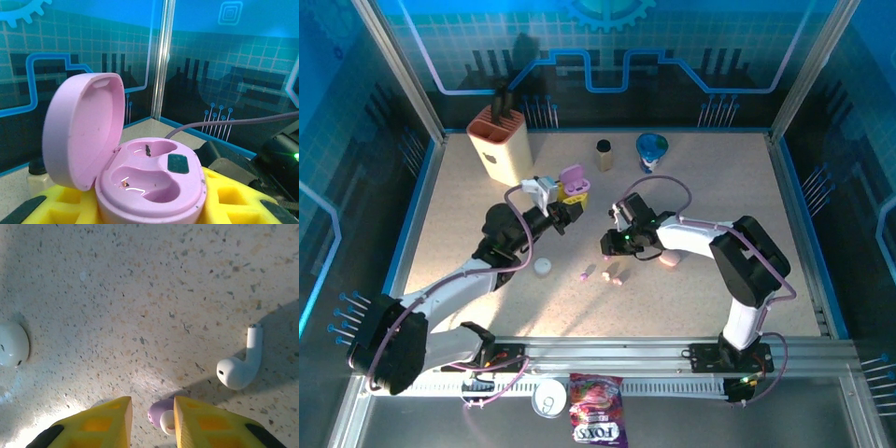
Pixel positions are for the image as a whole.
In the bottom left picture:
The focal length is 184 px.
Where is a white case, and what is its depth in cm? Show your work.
Location: (11, 344)
Endpoints: (14, 322), (14, 367)
Size in pixels = 367 − 322 = 45 px
Real size ≈ 4.6 cm
Distance from the camera = focal length × real size / size in pixels = 184 × 4.6 / 45 = 18.8 cm
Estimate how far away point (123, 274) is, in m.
0.124
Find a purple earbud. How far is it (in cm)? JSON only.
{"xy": [156, 414], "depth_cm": 10.6}
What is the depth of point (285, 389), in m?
0.084
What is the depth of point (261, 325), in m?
0.086
